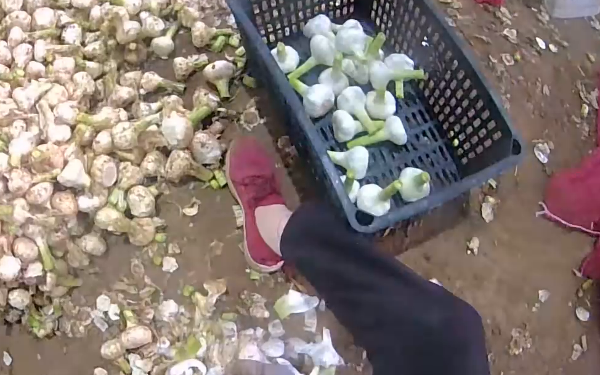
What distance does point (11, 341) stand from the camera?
623 mm

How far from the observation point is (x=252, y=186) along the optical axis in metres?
0.619

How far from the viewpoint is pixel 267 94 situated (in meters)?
0.752

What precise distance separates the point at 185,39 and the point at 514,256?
32.94 inches

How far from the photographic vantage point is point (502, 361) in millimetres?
645

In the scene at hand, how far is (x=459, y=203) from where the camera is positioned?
28.44 inches

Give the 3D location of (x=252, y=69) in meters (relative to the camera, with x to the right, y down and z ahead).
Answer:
(-0.086, -0.246, 0.760)

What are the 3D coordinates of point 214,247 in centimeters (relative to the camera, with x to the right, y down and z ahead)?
(-15.9, 11.0, 68.5)

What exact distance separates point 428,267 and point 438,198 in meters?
0.260

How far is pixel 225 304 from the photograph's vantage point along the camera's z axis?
0.658 meters

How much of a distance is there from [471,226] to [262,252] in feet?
1.400

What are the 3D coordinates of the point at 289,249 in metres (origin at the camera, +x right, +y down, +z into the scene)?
(-0.015, 0.092, 0.557)

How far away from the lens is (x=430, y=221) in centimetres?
71.5

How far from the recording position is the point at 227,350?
2.007ft

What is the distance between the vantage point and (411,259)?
2.288 feet
